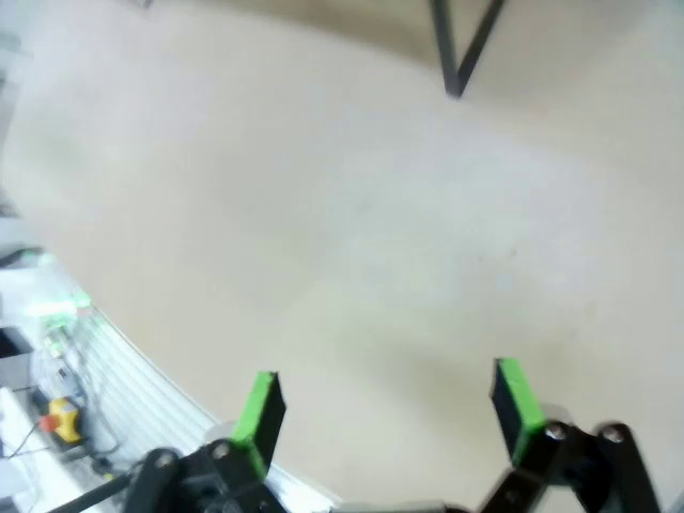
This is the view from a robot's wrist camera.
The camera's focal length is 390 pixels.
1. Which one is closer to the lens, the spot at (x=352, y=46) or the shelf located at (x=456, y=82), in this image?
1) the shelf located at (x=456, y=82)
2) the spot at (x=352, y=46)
1
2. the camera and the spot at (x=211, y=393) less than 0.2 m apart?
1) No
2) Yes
1
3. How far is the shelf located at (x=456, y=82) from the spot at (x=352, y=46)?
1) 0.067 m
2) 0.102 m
2
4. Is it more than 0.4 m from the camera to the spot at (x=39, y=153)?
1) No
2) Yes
2
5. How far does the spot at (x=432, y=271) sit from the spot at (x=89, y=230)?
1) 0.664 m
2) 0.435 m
2
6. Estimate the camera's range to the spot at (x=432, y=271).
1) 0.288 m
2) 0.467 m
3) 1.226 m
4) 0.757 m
1
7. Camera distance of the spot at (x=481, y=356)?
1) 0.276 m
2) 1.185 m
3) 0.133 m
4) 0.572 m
1
